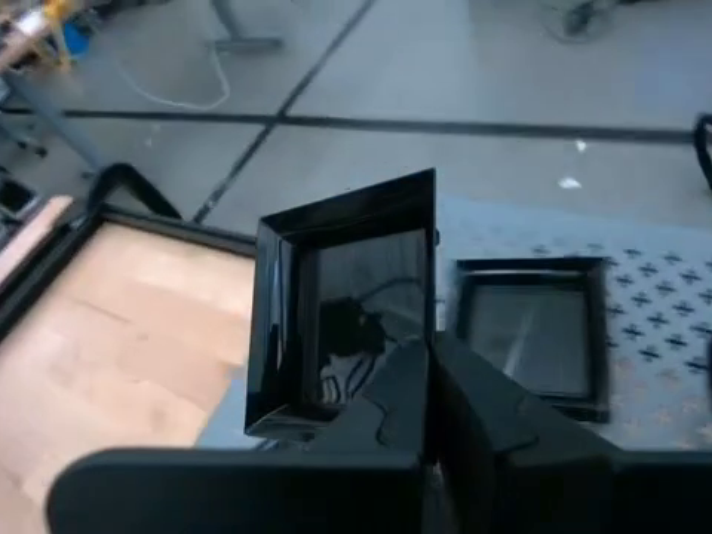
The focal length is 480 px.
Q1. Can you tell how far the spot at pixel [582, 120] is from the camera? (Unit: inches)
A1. The camera sees the spot at pixel [582, 120] at a depth of 63.4 inches.

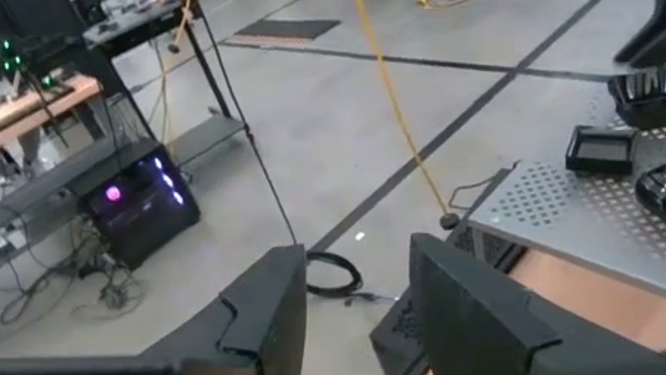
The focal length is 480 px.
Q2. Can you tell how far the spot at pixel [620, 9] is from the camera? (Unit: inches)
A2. The camera sees the spot at pixel [620, 9] at a depth of 119.9 inches.

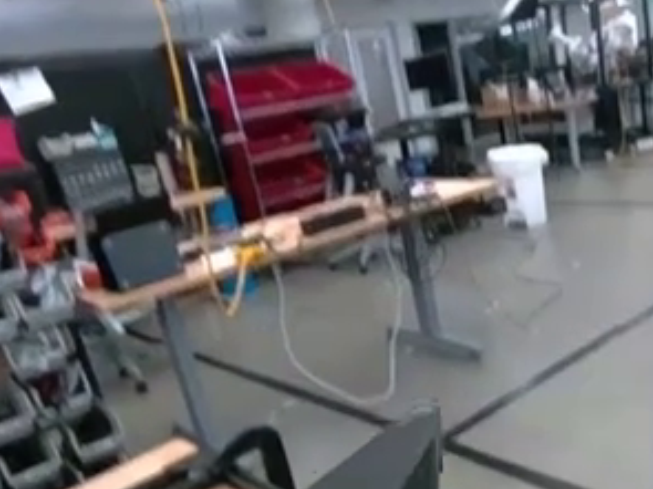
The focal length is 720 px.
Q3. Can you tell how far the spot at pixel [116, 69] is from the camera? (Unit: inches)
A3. The camera sees the spot at pixel [116, 69] at a depth of 192.4 inches.

